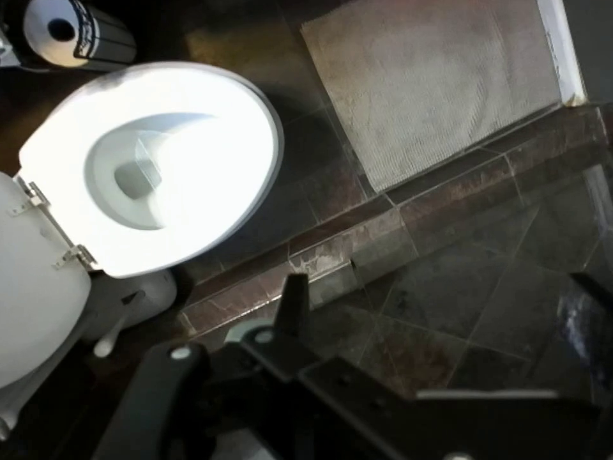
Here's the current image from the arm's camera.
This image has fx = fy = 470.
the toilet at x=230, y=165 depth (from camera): 1005 millimeters
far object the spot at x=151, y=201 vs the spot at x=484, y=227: The spot at x=484, y=227
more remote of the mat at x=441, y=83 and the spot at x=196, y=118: The mat at x=441, y=83
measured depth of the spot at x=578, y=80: 1218 millimeters
